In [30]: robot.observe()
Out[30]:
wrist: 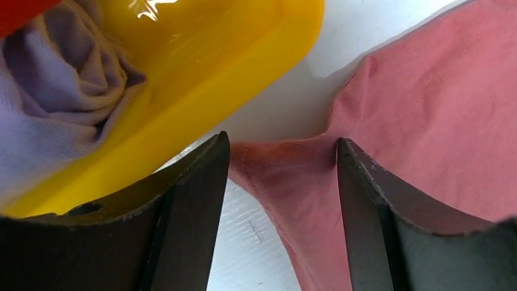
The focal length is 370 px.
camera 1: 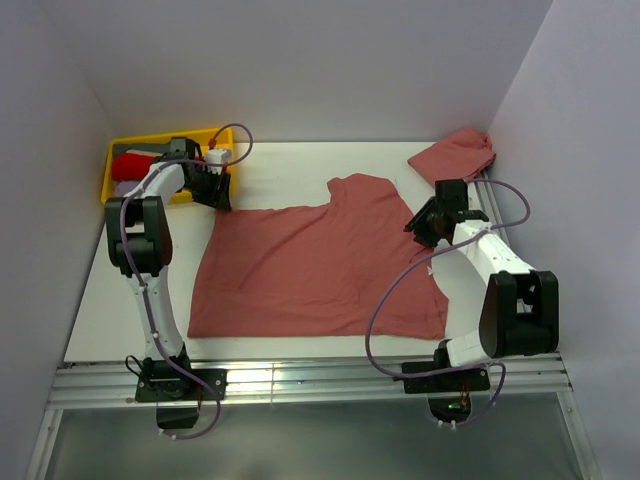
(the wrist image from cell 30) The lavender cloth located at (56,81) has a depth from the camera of 0.090 meters.
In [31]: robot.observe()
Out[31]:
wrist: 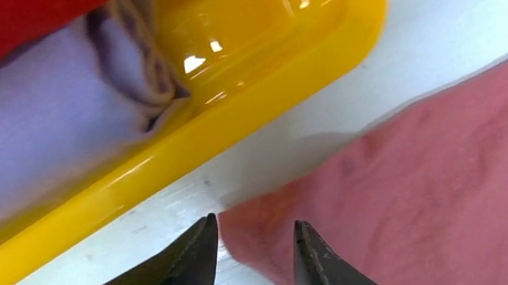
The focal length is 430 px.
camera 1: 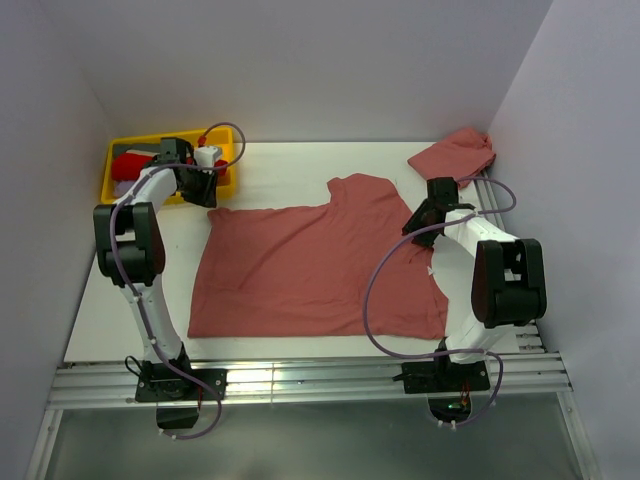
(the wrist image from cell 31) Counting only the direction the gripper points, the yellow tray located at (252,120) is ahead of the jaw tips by 0.006 meters.
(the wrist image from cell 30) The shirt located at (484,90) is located 0.111 meters from the end effector's fingertips.
